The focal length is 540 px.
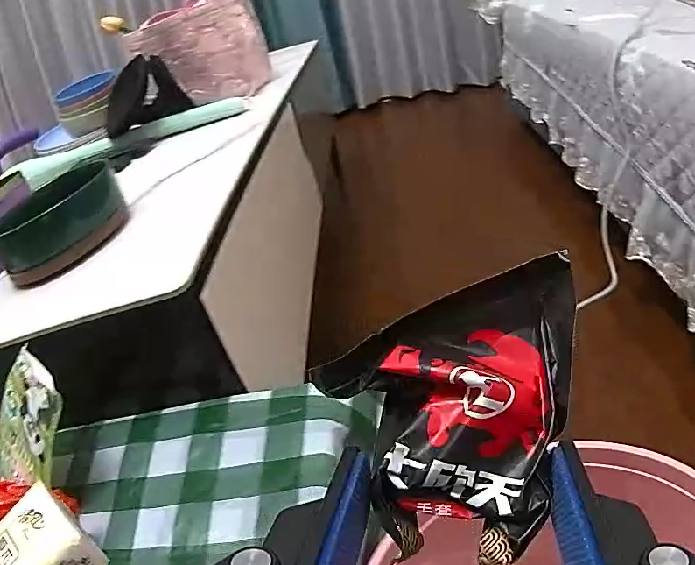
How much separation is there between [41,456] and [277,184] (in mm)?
427

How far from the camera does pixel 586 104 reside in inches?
35.44

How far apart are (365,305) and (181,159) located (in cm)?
50.0

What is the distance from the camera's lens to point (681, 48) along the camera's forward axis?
60.7 cm

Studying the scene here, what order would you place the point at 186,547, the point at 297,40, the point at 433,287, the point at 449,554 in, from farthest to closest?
the point at 297,40 → the point at 433,287 → the point at 449,554 → the point at 186,547

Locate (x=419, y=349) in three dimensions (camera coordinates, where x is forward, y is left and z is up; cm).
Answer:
(12.5, -1.7, -1.6)

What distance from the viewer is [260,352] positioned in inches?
18.63

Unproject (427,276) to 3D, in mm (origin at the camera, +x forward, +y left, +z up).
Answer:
(1043, -156, 12)

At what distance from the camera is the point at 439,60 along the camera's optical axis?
2.04 metres

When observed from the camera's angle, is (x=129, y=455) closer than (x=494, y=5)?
Yes

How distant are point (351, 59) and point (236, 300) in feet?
5.99

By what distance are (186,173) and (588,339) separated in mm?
630

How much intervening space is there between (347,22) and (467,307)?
2.07 meters

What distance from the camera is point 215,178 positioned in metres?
0.53

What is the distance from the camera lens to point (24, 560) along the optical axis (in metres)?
0.17

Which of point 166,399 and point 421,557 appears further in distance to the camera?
point 166,399

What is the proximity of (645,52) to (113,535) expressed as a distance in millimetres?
848

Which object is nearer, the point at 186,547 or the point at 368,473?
the point at 368,473

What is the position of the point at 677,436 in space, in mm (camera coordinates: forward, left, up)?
(585, -427, -199)

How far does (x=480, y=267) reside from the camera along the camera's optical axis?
1.02 meters

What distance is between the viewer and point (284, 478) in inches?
12.60

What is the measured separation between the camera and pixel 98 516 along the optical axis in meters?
0.33

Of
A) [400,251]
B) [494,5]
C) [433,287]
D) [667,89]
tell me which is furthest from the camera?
[494,5]
